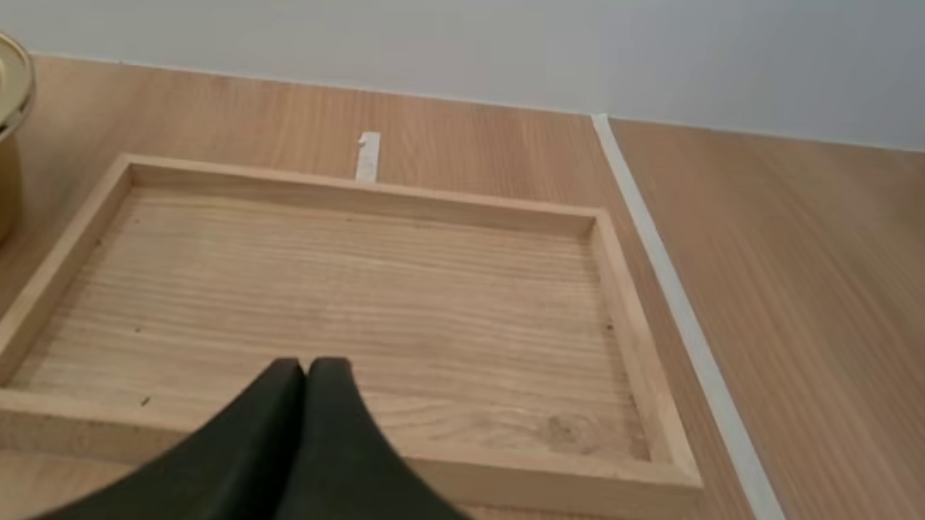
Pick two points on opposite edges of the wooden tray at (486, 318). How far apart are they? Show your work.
Actual size: about 25.9 cm
Edges: (20, 296), (661, 370)
Size in the image = sqrt((661 - 20)^2 + (370 - 296)^2) = 645 px
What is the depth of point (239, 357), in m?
0.270
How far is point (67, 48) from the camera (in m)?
0.478
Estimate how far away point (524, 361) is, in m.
0.284
